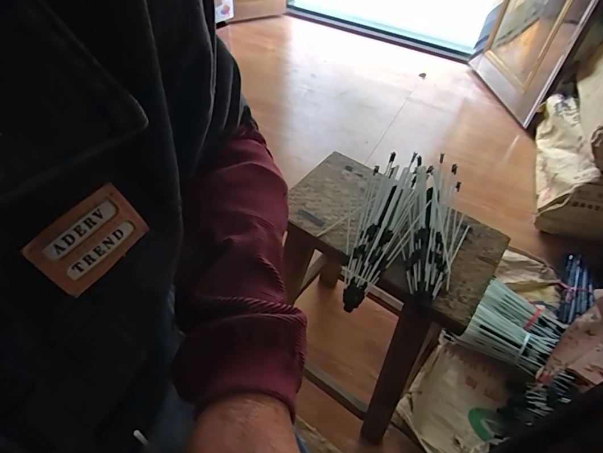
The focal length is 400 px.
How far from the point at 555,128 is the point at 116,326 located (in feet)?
6.114

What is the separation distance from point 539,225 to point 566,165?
26.0cm

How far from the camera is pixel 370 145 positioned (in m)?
1.818

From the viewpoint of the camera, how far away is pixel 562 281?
1.247 metres

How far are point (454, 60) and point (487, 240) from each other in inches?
82.22

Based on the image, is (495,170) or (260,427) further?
(495,170)

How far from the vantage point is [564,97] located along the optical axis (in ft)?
5.459

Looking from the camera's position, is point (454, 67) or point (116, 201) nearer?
point (116, 201)

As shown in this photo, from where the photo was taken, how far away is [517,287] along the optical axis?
124.5cm

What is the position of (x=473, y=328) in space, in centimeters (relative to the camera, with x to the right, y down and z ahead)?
(44.9, 26.5, 104.2)

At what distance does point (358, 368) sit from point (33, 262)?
3.308ft

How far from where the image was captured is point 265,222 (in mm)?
266

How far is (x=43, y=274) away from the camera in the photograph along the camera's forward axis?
0.161 meters

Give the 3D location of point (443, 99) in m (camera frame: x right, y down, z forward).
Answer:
(0.733, -0.655, 2.054)

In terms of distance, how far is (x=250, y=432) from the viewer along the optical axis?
0.178 metres

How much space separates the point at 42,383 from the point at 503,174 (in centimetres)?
180.2

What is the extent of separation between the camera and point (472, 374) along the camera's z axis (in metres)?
1.061

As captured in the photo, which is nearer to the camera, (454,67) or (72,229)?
(72,229)

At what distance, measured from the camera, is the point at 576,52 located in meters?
1.742

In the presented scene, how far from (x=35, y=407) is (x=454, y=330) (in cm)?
55.6

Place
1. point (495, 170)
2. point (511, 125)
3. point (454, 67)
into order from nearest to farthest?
point (495, 170)
point (511, 125)
point (454, 67)

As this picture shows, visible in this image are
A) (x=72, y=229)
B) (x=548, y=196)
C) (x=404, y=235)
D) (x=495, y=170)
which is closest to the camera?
(x=72, y=229)

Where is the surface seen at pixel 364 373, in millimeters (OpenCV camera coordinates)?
(165, 387, 1054)
